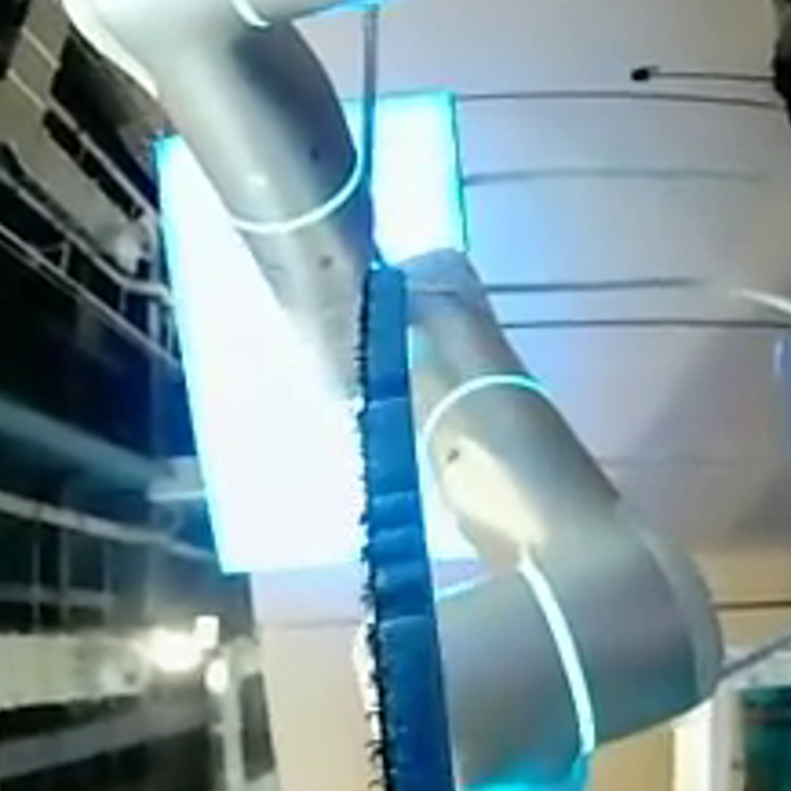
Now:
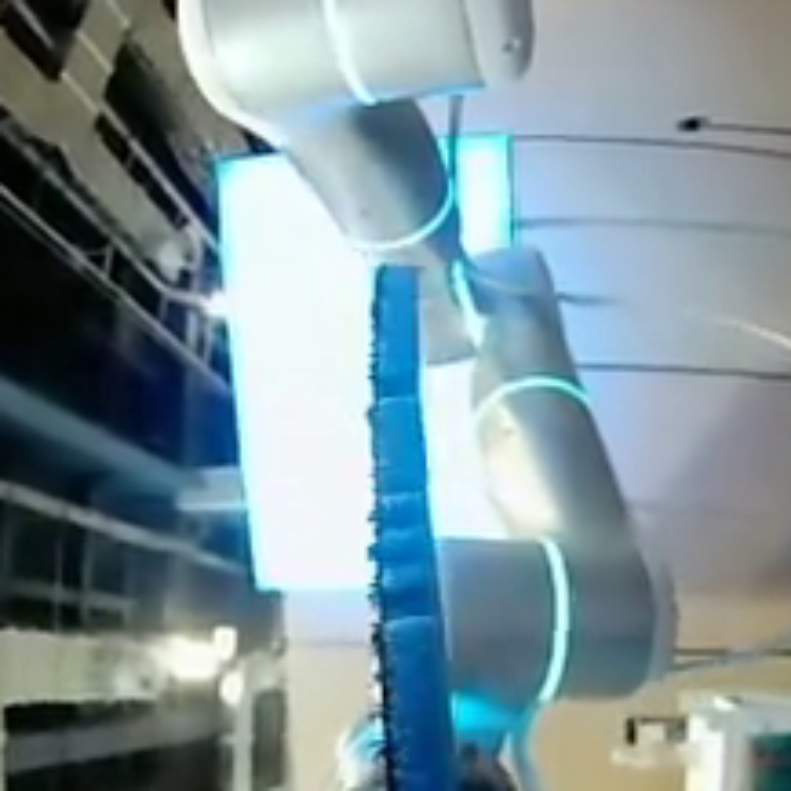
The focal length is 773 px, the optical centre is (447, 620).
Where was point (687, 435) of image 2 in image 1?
[656, 387]
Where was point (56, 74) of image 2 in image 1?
[2, 73]
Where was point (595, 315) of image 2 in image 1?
[550, 273]
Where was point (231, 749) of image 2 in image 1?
[221, 738]
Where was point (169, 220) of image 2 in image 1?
[124, 211]
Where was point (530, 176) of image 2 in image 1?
[476, 135]
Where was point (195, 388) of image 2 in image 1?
[159, 378]
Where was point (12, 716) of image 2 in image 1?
[0, 722]
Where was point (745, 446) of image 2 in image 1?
[717, 396]
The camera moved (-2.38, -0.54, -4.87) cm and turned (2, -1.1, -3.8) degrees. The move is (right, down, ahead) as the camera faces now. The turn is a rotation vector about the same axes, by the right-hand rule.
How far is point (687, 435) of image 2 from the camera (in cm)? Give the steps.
In image 1: (656, 387)
Lens distortion: too large to triangulate
Depth: about 208.2 cm
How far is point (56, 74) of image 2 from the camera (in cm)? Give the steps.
In image 1: (2, 73)
Lens distortion: too large to triangulate
Depth: about 410.6 cm
